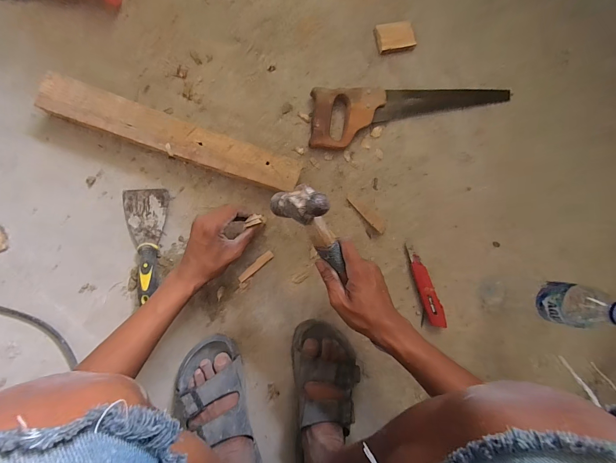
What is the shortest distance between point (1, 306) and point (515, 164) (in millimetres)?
950

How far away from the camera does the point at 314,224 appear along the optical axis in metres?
0.357

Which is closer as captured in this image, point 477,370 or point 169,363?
point 169,363

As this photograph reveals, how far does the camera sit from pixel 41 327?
17.77 inches

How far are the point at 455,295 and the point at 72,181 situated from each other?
28.27 inches

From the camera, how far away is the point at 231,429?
1.424ft

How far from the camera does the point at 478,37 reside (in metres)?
0.611

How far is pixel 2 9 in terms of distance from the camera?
1.466ft

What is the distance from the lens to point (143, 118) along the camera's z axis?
1.477ft

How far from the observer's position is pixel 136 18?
19.05 inches

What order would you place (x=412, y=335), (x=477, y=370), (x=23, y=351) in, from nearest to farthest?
(x=412, y=335) → (x=23, y=351) → (x=477, y=370)

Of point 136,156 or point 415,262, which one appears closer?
point 136,156

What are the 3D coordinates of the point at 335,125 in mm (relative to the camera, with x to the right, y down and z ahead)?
(52, -198, 543)

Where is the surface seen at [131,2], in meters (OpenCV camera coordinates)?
(-0.298, -0.384, 0.482)

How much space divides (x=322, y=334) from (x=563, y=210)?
1.886 feet

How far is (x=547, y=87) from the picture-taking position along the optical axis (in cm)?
60.3

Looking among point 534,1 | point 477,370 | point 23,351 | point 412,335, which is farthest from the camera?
point 534,1

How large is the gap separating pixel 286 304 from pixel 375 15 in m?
0.577

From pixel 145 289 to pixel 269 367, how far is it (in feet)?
0.830

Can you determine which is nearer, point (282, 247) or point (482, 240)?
point (282, 247)

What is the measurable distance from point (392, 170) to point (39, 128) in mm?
600

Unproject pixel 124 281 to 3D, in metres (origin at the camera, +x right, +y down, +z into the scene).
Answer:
(-0.304, 0.083, 0.474)

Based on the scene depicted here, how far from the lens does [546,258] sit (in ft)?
2.008
